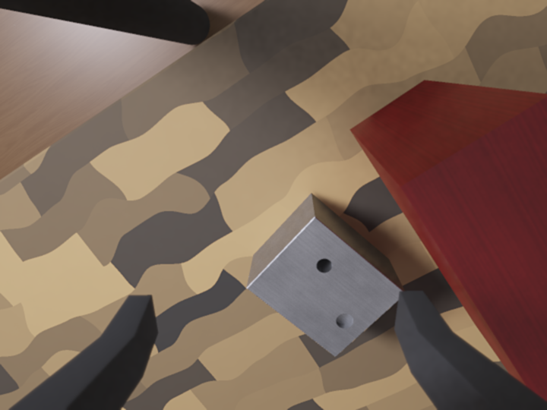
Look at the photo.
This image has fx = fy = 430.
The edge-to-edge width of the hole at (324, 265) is 0.4 in.
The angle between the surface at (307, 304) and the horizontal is 0 deg.
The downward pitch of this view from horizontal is 72 deg.
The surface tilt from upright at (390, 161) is 0 deg.
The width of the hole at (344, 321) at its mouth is 0.5 in.
